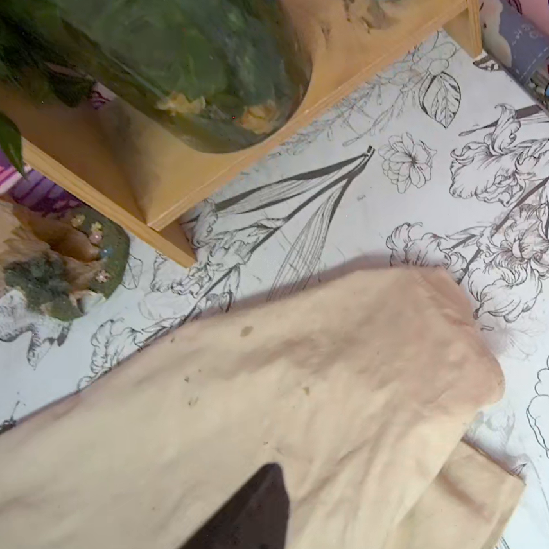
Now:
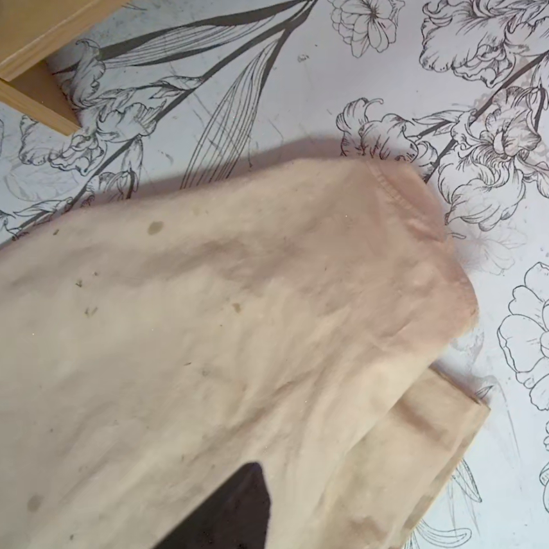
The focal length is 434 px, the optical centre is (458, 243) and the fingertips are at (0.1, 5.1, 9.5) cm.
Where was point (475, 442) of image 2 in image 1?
[513, 518]
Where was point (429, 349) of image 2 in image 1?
[463, 414]
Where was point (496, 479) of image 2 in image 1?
out of view
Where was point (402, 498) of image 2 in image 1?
out of view
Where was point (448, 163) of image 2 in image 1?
[476, 268]
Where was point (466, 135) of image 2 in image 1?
[489, 244]
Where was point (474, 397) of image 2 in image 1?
[510, 471]
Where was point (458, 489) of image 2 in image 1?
out of view
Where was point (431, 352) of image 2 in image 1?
[465, 416]
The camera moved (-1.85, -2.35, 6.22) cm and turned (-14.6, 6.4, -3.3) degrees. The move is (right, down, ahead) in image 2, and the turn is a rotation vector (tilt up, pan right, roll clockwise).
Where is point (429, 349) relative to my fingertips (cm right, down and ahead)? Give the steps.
Match in image 1: (463, 414)
Lens distortion: small, but non-square pixels can throw off triangulation
Estimated depth ≈ 27.4 cm
Right of the camera ≈ -1.9 cm
Down from the camera ≈ 6.3 cm
Offset = (right, down, depth) - fingertips = (-1.9, 6.3, 27.4) - (0.1, 5.1, 9.5) = (-2.0, 1.2, 17.9) cm
Between the fingers? no
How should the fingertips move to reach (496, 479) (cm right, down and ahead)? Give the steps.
Match in image 1: out of view, so can't triangulate
Estimated depth ≈ 29.6 cm
Right of the camera ≈ 2.6 cm
Down from the camera ≈ 15.1 cm
Offset = (right, down, depth) - fingertips = (2.6, 15.1, 29.6) - (0.1, 5.1, 9.5) = (2.5, 10.0, 20.1) cm
Between the fingers? no
